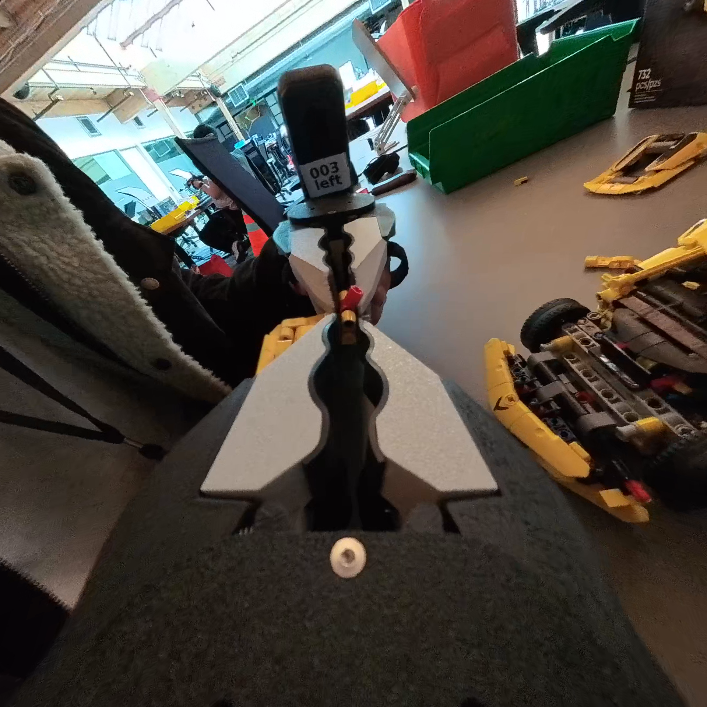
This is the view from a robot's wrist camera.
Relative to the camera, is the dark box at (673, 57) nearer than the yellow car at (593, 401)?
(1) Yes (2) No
2
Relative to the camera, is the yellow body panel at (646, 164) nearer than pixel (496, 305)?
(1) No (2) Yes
1
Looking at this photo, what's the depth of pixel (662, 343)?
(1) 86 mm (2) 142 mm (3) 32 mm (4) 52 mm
2
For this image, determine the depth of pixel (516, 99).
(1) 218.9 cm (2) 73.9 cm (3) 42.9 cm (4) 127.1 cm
3
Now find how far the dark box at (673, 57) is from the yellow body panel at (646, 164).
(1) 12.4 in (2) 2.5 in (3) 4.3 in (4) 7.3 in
4
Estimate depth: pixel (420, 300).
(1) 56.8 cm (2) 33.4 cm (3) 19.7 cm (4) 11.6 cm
2
